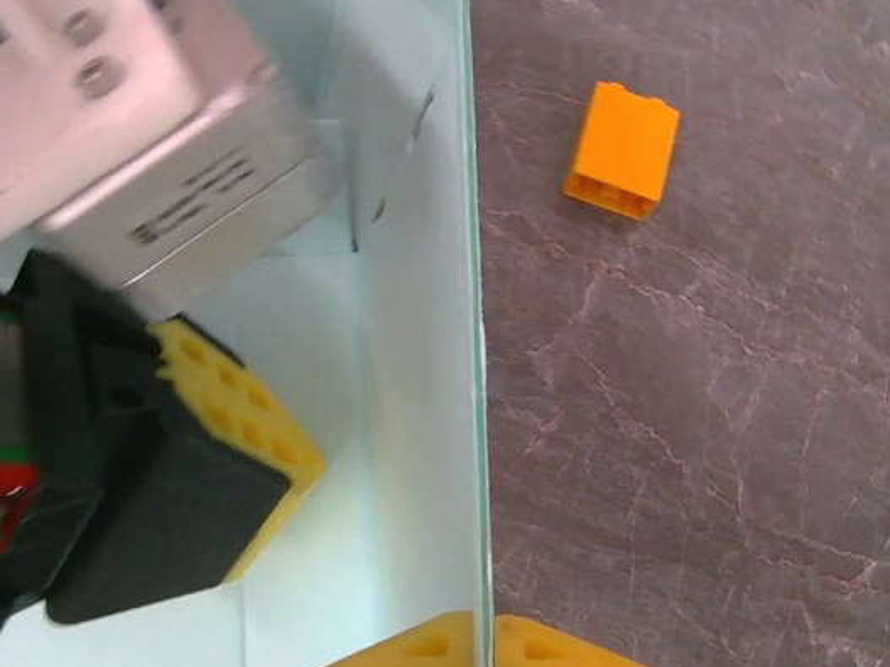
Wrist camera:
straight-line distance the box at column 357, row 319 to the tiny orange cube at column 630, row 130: 4.6 inches
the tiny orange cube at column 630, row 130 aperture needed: 1.3 inches
